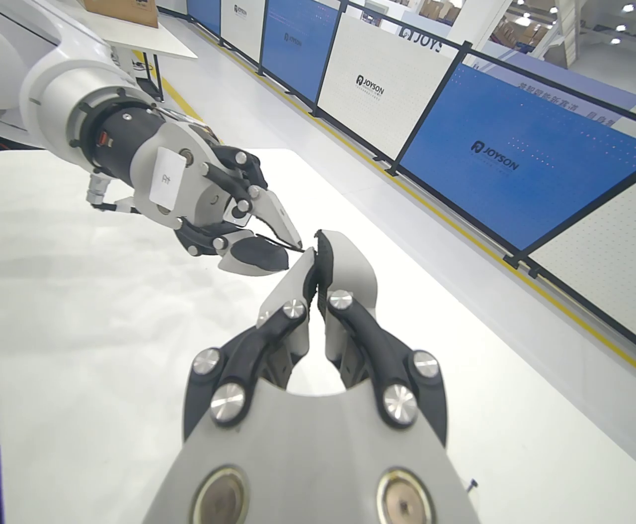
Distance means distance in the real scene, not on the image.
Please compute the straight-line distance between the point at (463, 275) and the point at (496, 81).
149.3 centimeters
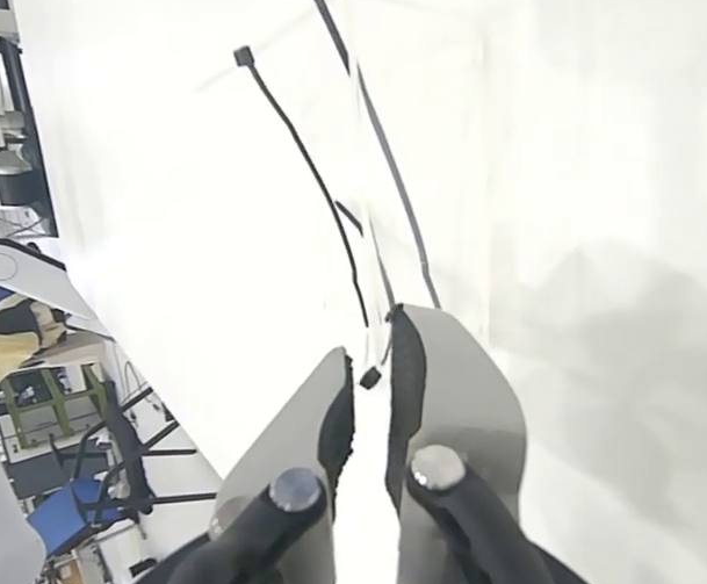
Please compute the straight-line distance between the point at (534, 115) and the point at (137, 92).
31.7 centimeters
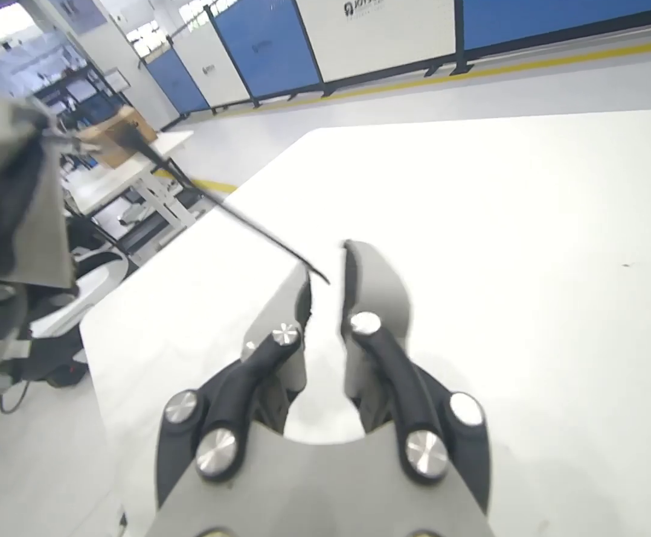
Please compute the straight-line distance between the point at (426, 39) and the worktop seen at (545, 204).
245.2 centimeters
